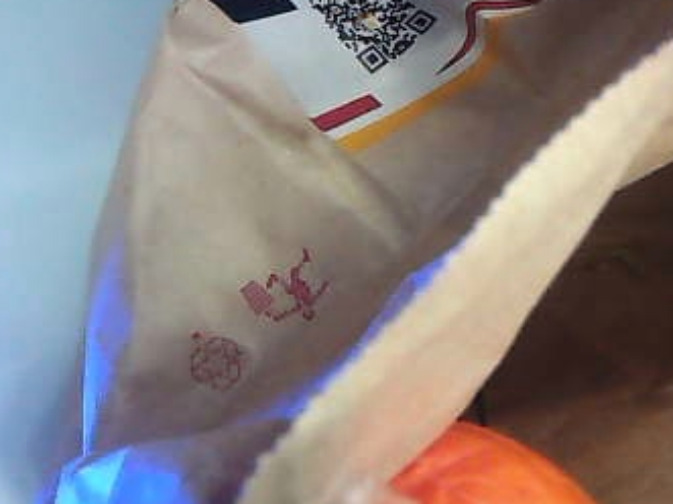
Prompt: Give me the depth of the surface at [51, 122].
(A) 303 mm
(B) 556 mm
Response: (A) 303 mm

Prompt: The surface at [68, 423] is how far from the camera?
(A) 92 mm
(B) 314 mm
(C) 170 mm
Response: (B) 314 mm

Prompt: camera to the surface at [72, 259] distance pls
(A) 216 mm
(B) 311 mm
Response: (B) 311 mm

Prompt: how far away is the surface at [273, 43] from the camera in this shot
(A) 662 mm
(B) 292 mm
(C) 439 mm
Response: (B) 292 mm

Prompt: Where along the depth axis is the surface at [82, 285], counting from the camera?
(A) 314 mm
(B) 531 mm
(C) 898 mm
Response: (A) 314 mm

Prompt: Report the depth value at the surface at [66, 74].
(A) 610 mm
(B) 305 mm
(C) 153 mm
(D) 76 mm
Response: (B) 305 mm

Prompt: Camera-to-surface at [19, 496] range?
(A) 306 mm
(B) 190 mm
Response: (A) 306 mm

